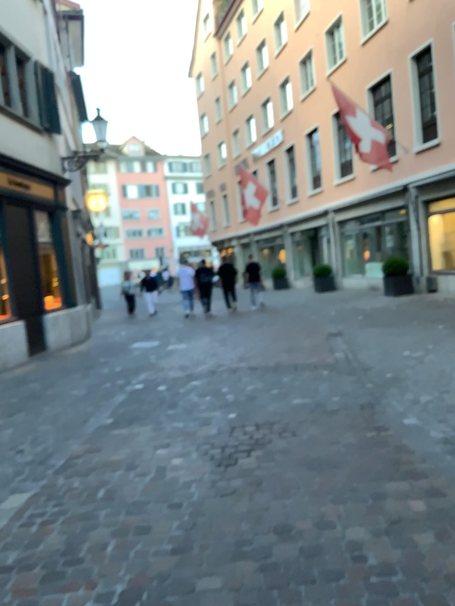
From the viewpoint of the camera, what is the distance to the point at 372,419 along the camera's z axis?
3988 millimetres

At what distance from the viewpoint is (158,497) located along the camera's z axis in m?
2.94

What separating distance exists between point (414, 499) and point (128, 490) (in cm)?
164

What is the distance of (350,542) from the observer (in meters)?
2.29

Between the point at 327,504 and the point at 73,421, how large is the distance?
2841 mm

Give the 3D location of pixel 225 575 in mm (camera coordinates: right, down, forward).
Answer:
(-6, 1164, 2129)

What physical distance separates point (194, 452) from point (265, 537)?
1291mm

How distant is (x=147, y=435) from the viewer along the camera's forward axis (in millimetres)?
4090

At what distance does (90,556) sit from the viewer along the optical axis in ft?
7.82

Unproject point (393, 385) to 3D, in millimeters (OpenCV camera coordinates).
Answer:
(1540, 827, 4711)

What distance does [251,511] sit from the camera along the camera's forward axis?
2.65 meters

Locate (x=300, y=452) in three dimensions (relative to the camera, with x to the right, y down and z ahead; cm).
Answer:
(50, 105, 344)

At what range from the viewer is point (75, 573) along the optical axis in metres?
2.26

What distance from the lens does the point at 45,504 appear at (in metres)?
3.04

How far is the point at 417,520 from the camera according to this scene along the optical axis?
244cm
